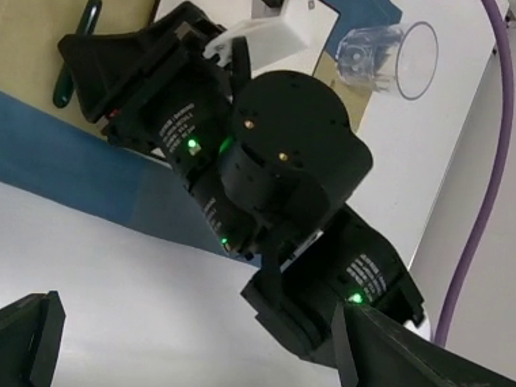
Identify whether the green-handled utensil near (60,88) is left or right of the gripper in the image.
Left.

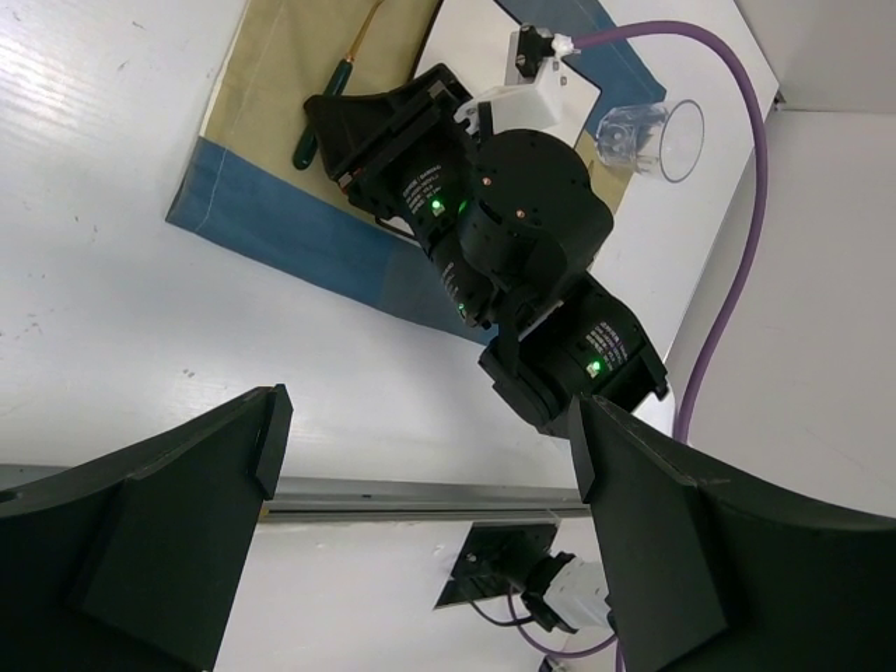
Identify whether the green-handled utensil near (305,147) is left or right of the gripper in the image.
Left.

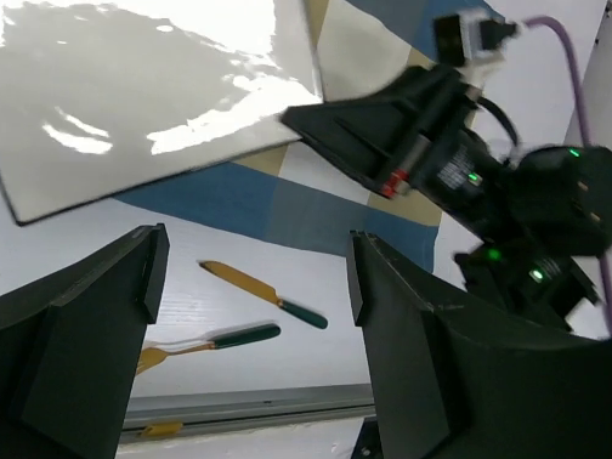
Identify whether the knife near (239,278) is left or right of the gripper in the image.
Left.

